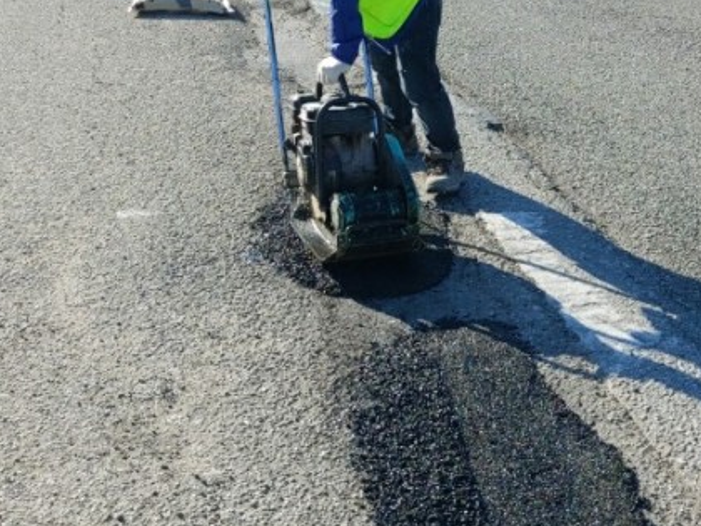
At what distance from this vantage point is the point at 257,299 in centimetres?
384

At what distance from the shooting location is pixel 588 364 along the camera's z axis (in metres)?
3.36

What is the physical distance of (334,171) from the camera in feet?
12.8

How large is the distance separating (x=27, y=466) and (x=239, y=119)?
305cm

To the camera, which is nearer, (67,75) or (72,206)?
(72,206)

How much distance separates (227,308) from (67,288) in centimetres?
64

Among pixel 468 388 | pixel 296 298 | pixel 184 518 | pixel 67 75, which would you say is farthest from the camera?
pixel 67 75

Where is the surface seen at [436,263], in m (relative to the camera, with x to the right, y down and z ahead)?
(0.33, 0.00, 4.04)

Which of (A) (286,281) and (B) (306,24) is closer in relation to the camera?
(A) (286,281)

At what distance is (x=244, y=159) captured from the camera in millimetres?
5135

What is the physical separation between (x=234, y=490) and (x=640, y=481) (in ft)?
3.62

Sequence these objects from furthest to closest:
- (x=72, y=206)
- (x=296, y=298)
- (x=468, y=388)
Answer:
(x=72, y=206) > (x=296, y=298) > (x=468, y=388)

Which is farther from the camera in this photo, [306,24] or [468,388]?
[306,24]

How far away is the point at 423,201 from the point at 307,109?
33.2 inches

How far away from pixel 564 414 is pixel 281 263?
1433 millimetres

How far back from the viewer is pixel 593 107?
5753 mm

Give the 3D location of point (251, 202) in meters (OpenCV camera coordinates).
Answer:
(-0.43, -0.26, 4.65)

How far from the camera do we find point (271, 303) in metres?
3.82

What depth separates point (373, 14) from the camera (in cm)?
406

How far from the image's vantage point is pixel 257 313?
12.3 ft

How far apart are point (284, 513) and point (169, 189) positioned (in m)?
2.36

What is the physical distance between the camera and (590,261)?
4036 mm

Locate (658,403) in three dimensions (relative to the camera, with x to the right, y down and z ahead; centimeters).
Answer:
(94, 43, 315)
